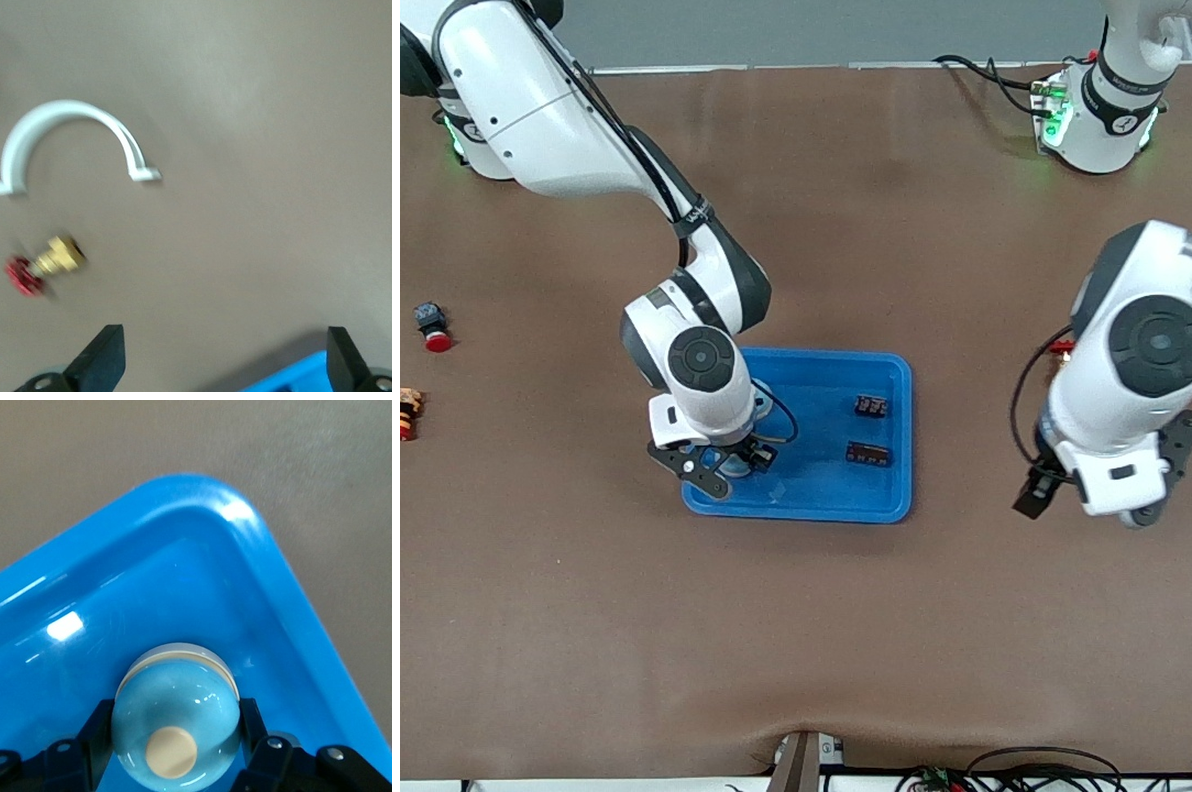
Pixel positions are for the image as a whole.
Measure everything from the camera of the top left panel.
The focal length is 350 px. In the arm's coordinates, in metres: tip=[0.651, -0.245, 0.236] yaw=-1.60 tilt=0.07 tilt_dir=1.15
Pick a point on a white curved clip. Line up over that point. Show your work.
White curved clip: pixel (68, 109)
Spot straight below the gripper: (251, 253)
Gap right in the image ≈ -0.204 m
Gap up in the image ≈ 0.170 m
Image right, in the arm's axes = (cos(yaw), sin(yaw)) = (cos(-1.60), sin(-1.60)) = (-0.029, -1.000)
Image up, in the arm's axes = (-sin(yaw), cos(yaw)) = (1.000, -0.029)
Move = gap right × image right + gap up × image up = -0.204 × (-0.029, -1.000) + 0.170 × (1.000, -0.029) = (0.176, 0.199) m
Goal = tip + move = (0.651, -0.245) + (0.176, 0.199) = (0.827, -0.046) m
Length of the move = √(0.176² + 0.199²) = 0.266 m
Already lined up (within 0.02 m)? 0.266 ≥ 0.02, so no
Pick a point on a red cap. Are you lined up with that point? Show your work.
Red cap: pixel (23, 276)
Spot straight below the gripper: (251, 253)
Gap right in the image ≈ -0.263 m
Gap up in the image ≈ -0.021 m
Image right, in the arm's axes = (cos(yaw), sin(yaw)) = (cos(-1.60), sin(-1.60)) = (-0.029, -1.000)
Image up, in the arm's axes = (-sin(yaw), cos(yaw)) = (1.000, -0.029)
Move = gap right × image right + gap up × image up = -0.263 × (-0.029, -1.000) + (-0.021) × (1.000, -0.029) = (-0.013, 0.264) m
Goal = tip + move = (0.651, -0.245) + (-0.013, 0.264) = (0.638, 0.019) m
Length of the move = √((-0.013)² + 0.264²) = 0.264 m
Lined up (within 0.02 m)? 0.264 ≥ 0.02, so no
